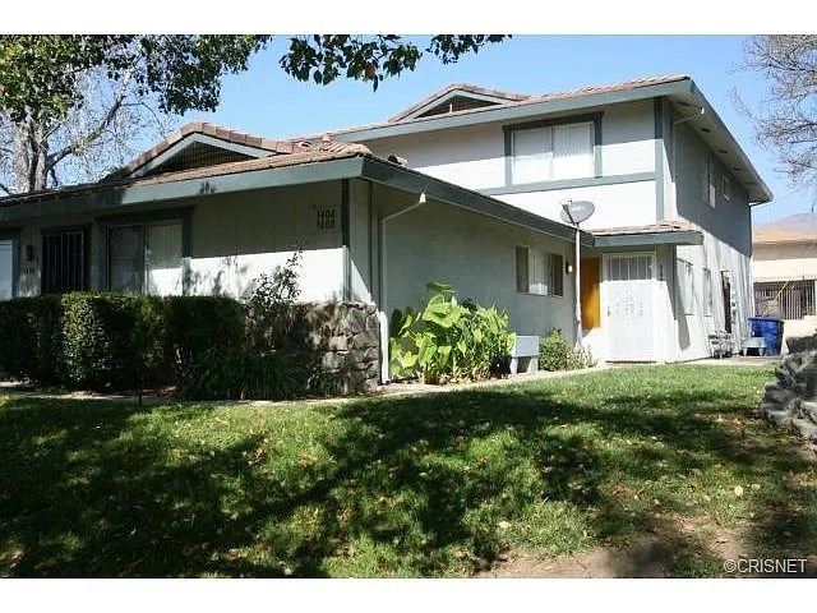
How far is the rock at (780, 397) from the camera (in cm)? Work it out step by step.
Endpoints: (763, 394), (795, 397)
Actual span ≈ 26.0 cm
Span in pixels = √((795 - 763)² + (397 - 394)²) = 32 px
Focal length ≈ 780 px
Distance = focal length · actual span / span in pixels = 780 · 26.0 / 32 = 633.8 cm
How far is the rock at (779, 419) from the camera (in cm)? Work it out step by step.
Endpoints: (762, 415), (793, 419)
Actual span ≈ 24.1 cm
Span in pixels = √((793 - 762)² + (419 - 415)²) = 31 px
Distance = focal length · actual span / span in pixels = 780 · 24.1 / 31 = 606.4 cm
